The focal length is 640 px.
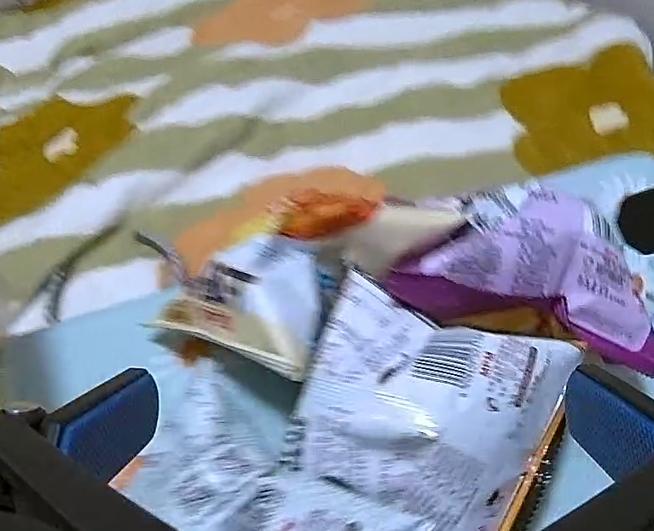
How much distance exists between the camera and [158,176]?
67.8 cm

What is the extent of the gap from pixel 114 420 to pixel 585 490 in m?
0.219

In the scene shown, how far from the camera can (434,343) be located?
0.240 metres

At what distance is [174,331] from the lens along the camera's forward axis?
0.331m

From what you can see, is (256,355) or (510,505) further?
(256,355)

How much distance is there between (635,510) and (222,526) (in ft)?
0.536

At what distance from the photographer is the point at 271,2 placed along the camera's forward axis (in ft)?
3.053

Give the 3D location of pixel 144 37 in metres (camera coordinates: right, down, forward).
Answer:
(-0.287, -0.349, 0.916)

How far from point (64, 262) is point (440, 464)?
0.519m

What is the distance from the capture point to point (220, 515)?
20.4 centimetres

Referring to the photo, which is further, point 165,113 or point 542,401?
point 165,113

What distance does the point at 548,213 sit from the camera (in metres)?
0.260

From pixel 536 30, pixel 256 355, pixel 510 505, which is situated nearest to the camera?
pixel 510 505

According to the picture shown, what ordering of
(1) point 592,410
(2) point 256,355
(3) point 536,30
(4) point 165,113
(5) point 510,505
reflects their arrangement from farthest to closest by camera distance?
1. (3) point 536,30
2. (4) point 165,113
3. (2) point 256,355
4. (5) point 510,505
5. (1) point 592,410

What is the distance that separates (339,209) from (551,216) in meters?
0.092

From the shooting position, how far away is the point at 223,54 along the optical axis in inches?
33.26

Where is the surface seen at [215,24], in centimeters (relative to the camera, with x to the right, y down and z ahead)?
(-17.5, -36.8, 91.8)

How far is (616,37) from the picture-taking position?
2.539ft

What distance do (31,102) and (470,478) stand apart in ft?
2.788

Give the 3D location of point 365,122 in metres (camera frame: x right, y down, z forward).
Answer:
(0.045, -0.172, 0.751)

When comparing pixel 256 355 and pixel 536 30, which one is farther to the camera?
pixel 536 30

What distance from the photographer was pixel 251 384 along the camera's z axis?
252mm

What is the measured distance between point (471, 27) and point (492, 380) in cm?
77.0
